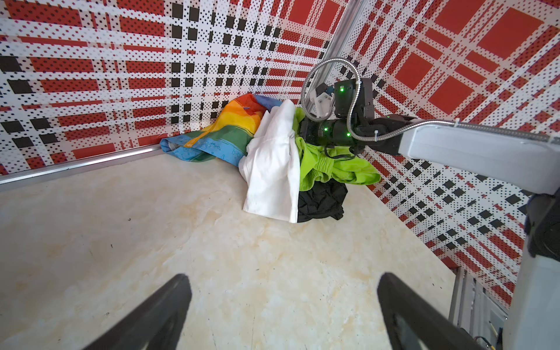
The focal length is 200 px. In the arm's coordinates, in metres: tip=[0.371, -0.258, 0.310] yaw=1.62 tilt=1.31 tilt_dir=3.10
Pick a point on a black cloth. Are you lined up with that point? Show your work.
Black cloth: at (319, 202)
Going straight down, the gripper lands: below the image
Error right in the image ~ 0.190 m
Error up in the image ~ 0.294 m
Image right, in the arm's axes = (cos(yaw), sin(yaw)) = (cos(1.62), sin(1.62)) = (-0.049, 0.999)
Image up, in the arm's axes = (-sin(yaw), cos(yaw)) = (-0.999, -0.049)
Move = error right * image right + error up * image up = 0.190 * (-0.049, 0.999) + 0.294 * (-0.999, -0.049) = (-0.303, 0.175) m
Target = tip + move = (0.371, -0.258) + (-0.303, 0.175) = (0.068, -0.083) m
Length of the move = sqrt((-0.303)**2 + 0.175**2) = 0.350 m
Lined up (within 0.02 m)? 0.350 >= 0.02, so no
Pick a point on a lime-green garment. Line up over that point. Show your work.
Lime-green garment: at (319, 168)
Going straight down, the gripper lands: below the image
Error right in the image ~ 0.147 m
Error up in the image ~ 0.305 m
Image right, in the arm's axes = (cos(yaw), sin(yaw)) = (cos(1.62), sin(1.62)) = (-0.049, 0.999)
Image up, in the arm's axes = (-sin(yaw), cos(yaw)) = (-0.999, -0.049)
Move = error right * image right + error up * image up = 0.147 * (-0.049, 0.999) + 0.305 * (-0.999, -0.049) = (-0.312, 0.132) m
Target = tip + move = (0.371, -0.258) + (-0.312, 0.132) = (0.059, -0.126) m
Length of the move = sqrt((-0.312)**2 + 0.132**2) = 0.339 m
Lined up before moving (within 0.02 m)? 0.339 >= 0.02, so no
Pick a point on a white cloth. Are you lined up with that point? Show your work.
White cloth: at (269, 168)
Going straight down, the gripper lands: below the image
Error right in the image ~ 0.033 m
Error up in the image ~ 0.292 m
Image right, in the arm's axes = (cos(yaw), sin(yaw)) = (cos(1.62), sin(1.62)) = (-0.049, 0.999)
Image up, in the arm's axes = (-sin(yaw), cos(yaw)) = (-0.999, -0.049)
Move = error right * image right + error up * image up = 0.033 * (-0.049, 0.999) + 0.292 * (-0.999, -0.049) = (-0.293, 0.019) m
Target = tip + move = (0.371, -0.258) + (-0.293, 0.019) = (0.078, -0.239) m
Length of the move = sqrt((-0.293)**2 + 0.019**2) = 0.294 m
Lined up (within 0.02 m)? 0.294 >= 0.02, so no
